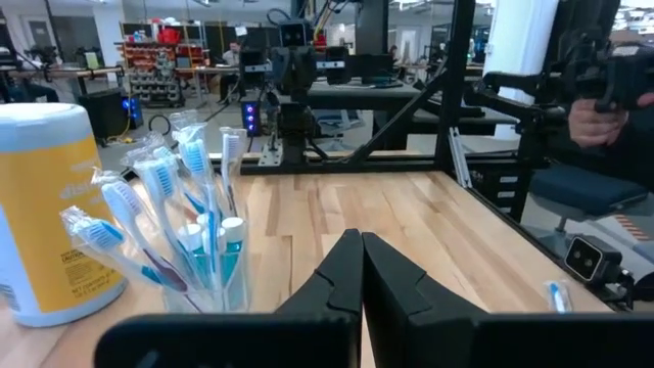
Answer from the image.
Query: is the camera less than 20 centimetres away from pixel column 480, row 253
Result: No.
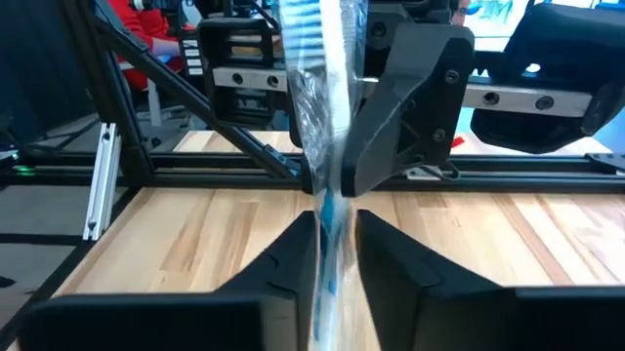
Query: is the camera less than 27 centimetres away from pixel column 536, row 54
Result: Yes.
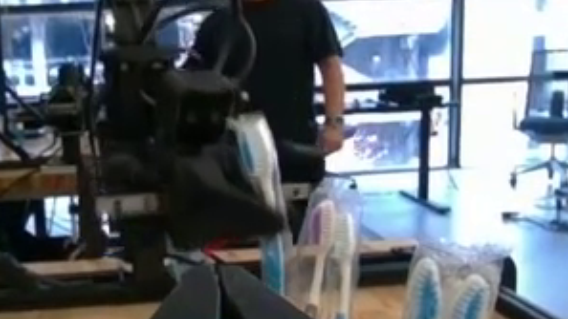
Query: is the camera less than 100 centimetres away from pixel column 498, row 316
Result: Yes.
